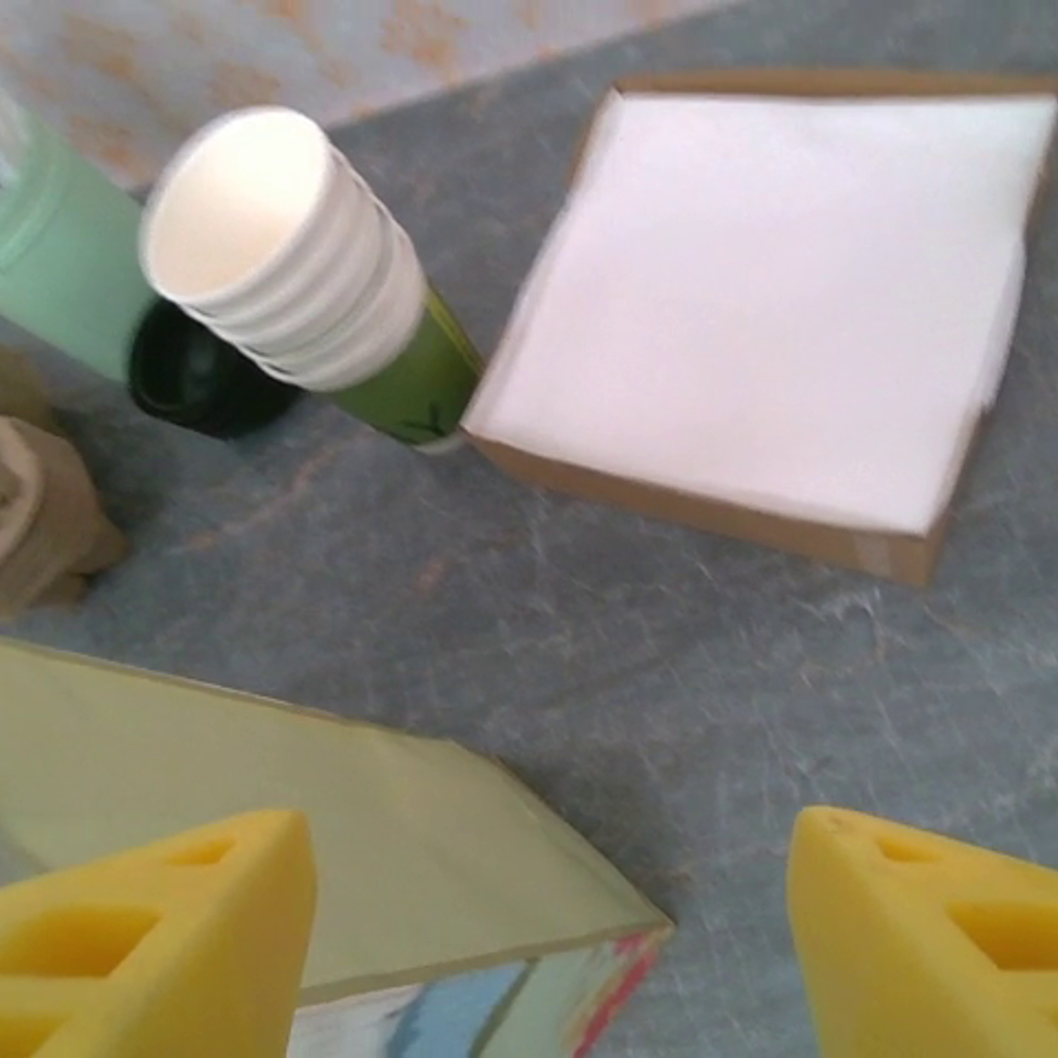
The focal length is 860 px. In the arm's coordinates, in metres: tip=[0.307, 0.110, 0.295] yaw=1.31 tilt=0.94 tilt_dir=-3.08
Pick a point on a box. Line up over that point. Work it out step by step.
Box: at (477, 931)
Going straight down, the gripper lands at: (840, 887)
Gap right in the picture: about -0.072 m
Gap up in the picture: about -0.012 m
Picture right, in the arm's axes = (cos(yaw), sin(yaw)) = (cos(1.31), sin(1.31)) = (0.258, 0.966)
Picture up, in the arm's axes = (-sin(yaw), cos(yaw)) = (-0.966, 0.258)
Move = gap right * picture right + gap up * picture up = -0.072 * (0.258, 0.966) + (-0.012) * (-0.966, 0.258) = (-0.007, -0.073) m
Goal = tip + move = (0.307, 0.110) + (-0.007, -0.073) = (0.300, 0.037) m
Length of the move = sqrt((-0.007)^2 + (-0.073)^2) = 0.073 m
Lined up to begin with (within 0.02 m)? 0.073 >= 0.02, so no
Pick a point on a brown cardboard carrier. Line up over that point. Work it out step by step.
Brown cardboard carrier: at (893, 556)
Going straight down, the gripper lands at: (840, 887)
Gap right in the picture: about 0.038 m
Gap up in the picture: about 0.116 m
Picture right, in the arm's axes = (cos(yaw), sin(yaw)) = (cos(1.31), sin(1.31)) = (0.258, 0.966)
Picture up, in the arm's axes = (-sin(yaw), cos(yaw)) = (-0.966, 0.258)
Move = gap right * picture right + gap up * picture up = 0.038 * (0.258, 0.966) + 0.116 * (-0.966, 0.258) = (-0.102, 0.067) m
Goal = tip + move = (0.307, 0.110) + (-0.102, 0.067) = (0.205, 0.177) m
Length of the move = sqrt((-0.102)^2 + 0.067^2) = 0.122 m
Lined up to begin with (within 0.02 m)? 0.122 >= 0.02, so no
